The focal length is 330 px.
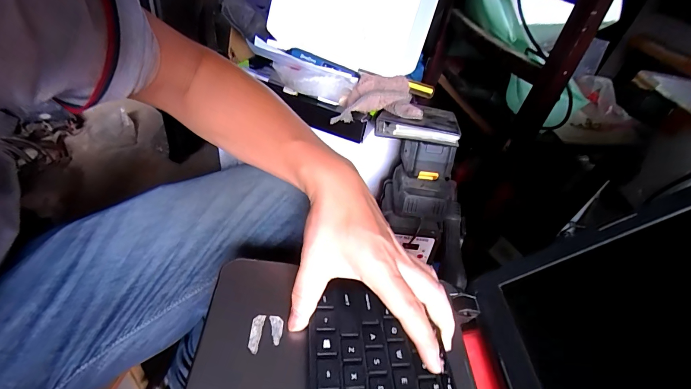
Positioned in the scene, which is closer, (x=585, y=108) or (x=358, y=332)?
(x=358, y=332)

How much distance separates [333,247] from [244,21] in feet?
2.40

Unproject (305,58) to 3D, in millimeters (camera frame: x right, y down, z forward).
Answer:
(-79, -270, 651)

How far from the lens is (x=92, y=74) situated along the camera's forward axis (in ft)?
0.79

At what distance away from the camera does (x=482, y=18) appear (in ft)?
2.27

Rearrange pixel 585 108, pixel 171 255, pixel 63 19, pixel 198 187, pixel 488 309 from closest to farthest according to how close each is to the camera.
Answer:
pixel 63 19 → pixel 488 309 → pixel 171 255 → pixel 198 187 → pixel 585 108

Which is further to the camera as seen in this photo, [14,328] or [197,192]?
[197,192]

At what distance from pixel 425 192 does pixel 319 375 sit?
386mm

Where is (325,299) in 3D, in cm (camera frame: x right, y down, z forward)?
(-1.6, 8.7, 27.2)

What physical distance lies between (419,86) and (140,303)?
22.16 inches

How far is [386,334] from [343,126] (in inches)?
15.07

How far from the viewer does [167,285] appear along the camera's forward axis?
1.107 ft

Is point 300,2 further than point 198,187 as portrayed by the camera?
Yes

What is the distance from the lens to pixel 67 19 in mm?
208

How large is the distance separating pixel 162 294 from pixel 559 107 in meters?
0.72

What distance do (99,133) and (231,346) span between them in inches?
38.87

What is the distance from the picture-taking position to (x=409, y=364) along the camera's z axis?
24.5 cm

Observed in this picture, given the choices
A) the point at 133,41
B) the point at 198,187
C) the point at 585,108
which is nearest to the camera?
the point at 133,41

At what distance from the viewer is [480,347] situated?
30.7 centimetres

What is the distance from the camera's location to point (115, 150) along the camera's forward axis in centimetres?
96.7

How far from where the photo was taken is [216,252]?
1.147ft

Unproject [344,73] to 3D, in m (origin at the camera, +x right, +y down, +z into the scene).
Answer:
(-0.002, -0.227, 0.616)

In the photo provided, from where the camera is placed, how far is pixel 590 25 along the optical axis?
0.45 metres
